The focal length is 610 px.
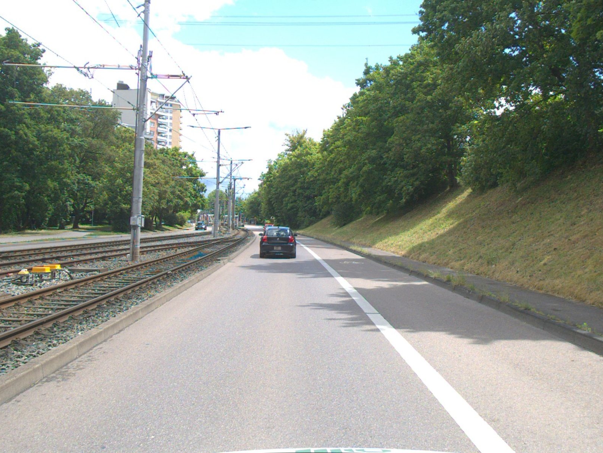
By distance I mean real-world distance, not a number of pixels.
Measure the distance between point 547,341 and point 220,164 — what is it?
2229 inches

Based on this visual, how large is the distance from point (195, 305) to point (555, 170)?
832 inches

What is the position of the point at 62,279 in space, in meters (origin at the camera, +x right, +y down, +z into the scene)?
(-6.34, 1.34, 16.27)

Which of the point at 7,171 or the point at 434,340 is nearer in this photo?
the point at 434,340

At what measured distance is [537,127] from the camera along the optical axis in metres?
27.4

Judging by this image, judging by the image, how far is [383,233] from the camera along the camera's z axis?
147 ft

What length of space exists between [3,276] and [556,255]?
1411cm

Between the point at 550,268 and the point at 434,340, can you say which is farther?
the point at 550,268

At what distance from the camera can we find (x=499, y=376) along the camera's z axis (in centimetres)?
626

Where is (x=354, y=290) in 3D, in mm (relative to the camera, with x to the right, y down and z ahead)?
(1263, 1450, 14523)

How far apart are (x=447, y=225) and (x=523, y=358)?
2426cm

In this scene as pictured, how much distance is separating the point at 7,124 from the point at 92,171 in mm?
22527

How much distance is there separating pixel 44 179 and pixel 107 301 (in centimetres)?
4832

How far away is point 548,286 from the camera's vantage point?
1292 cm

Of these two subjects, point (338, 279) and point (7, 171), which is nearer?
point (338, 279)

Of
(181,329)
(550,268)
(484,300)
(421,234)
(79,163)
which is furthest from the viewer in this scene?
(79,163)

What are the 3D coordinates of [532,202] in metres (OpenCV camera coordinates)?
(9.17, -0.89, 24.02)

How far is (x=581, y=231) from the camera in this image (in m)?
15.3

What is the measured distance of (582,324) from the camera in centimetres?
841

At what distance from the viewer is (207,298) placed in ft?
41.9

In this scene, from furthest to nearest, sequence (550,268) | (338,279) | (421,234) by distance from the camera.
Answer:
(421,234) → (338,279) → (550,268)

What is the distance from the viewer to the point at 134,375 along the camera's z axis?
246 inches

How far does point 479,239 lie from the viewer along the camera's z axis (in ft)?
72.2
